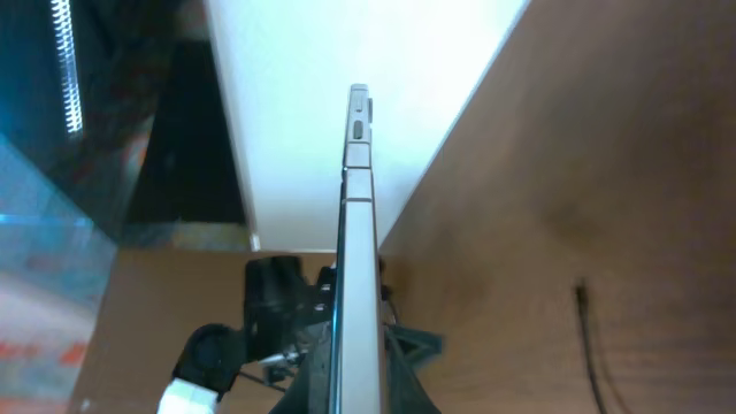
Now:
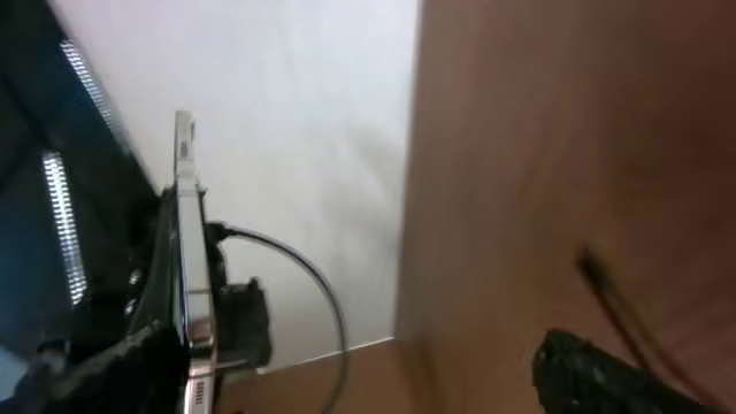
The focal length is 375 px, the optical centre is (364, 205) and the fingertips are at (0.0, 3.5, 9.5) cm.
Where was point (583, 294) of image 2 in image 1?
[567, 308]
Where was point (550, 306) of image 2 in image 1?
[539, 303]
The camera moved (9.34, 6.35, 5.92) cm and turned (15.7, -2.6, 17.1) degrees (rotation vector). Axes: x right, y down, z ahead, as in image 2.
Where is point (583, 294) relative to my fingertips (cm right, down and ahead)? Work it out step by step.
Match in image 1: (567, 308)
Lens distortion: small
With the camera's turn undone = (567, 308) rotated by (-15.7, 2.6, -17.1) degrees = (652, 354)
Disparity in x = 652 - 583 = 69 px
Pixels from centre = 652 - 364 = 288 px
Depth = (focal length × move right - pixels from centre × move ahead) / disparity = (375 × 9.34 - 288 × 5.92) / 69 = (3502.5 - 1704.96) / 69 = 1797.54 / 69 = 26.1 cm
Right of the camera ≈ 15.4 cm
Down from the camera ≈ 6.3 cm
Offset = (right, down, depth) - fingertips = (15.4, 6.3, 26.1) - (0.0, 3.5, 9.5) = (15.4, 2.8, 16.6) cm
Between the fingers? no
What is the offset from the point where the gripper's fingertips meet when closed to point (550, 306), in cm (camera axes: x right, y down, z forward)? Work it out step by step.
Match in image 1: (539, 303)
Lens distortion: small
With the camera's turn undone = (539, 303) rotated by (-15.7, 2.6, -17.1) degrees = (619, 358)
Disparity in x = 619 - 550 = 69 px
Pixels from centre = 619 - 364 = 255 px
Depth = (focal length × move right - pixels from centre × move ahead) / disparity = (375 × 9.34 - 255 × 5.92) / 69 = (3502.5 - 1509.6) / 69 = 1992.9 / 69 = 28.9 cm
Right of the camera = (x - centre x) × depth / focal length = (550 - 364) × 28.9 / 375 = 14.3 cm
Down from the camera = (y - centre y) × depth / focal length = (306 - 205) × 28.9 / 375 = 7.8 cm
Offset = (right, down, depth) - fingertips = (14.3, 7.8, 28.9) - (0.0, 3.5, 9.5) = (14.3, 4.3, 19.4) cm
Between the fingers? no
